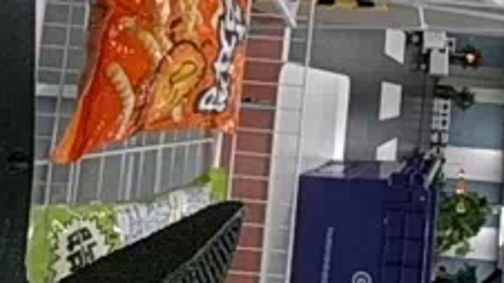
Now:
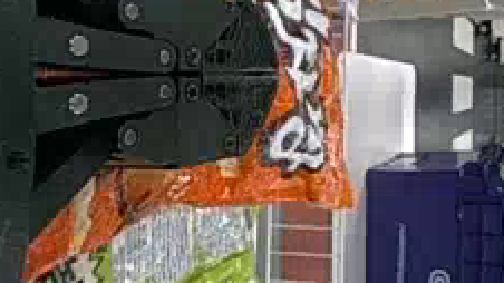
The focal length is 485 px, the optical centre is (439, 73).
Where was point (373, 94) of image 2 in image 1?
[309, 104]
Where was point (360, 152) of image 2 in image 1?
[293, 157]
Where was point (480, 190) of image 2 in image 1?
[405, 199]
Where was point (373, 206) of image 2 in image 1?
[304, 209]
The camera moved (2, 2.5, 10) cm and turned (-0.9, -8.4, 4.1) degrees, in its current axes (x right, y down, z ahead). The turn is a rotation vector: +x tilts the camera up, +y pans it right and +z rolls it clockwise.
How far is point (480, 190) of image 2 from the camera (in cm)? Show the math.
Match in image 1: (405, 199)
Lens distortion: small
With the camera's turn undone = (405, 199) rotated by (0.9, 8.4, -4.1) degrees = (485, 191)
Disparity in x = 485 - 480 = 5 px, too small to triangulate
Depth by eye ~ 102.9 cm
